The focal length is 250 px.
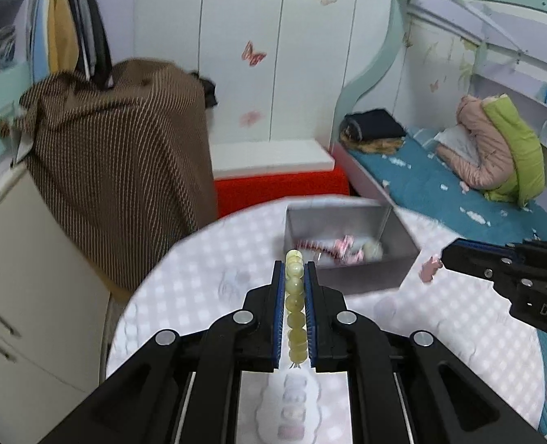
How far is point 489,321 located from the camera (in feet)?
0.731

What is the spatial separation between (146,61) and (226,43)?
0.416 metres

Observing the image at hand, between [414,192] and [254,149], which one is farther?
[254,149]

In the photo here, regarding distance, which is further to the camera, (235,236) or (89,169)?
(89,169)

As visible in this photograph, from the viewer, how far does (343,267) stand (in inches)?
9.33

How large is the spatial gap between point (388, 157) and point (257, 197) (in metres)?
0.710

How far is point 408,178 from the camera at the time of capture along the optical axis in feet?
3.385

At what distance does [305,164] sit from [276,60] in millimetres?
569

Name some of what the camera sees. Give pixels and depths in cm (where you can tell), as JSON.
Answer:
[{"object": "open grey box", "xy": [375, 274], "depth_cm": 25.2}, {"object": "bunk bed", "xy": [436, 184], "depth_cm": 101.6}, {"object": "pink charm", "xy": [430, 268]}]

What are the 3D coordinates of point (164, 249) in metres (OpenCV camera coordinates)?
(-0.314, 0.081, 0.670)

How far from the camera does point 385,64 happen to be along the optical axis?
112.6cm

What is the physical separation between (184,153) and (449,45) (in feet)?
5.792

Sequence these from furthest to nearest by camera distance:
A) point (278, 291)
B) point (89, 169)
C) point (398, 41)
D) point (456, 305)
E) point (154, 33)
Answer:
point (398, 41) > point (154, 33) > point (89, 169) > point (456, 305) > point (278, 291)

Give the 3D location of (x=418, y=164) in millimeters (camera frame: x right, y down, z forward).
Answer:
(772, -303, 1154)

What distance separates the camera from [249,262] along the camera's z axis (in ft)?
1.043

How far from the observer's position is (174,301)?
0.268 m

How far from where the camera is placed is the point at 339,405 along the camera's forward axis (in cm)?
18.2

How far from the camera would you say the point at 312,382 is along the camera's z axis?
0.203 metres
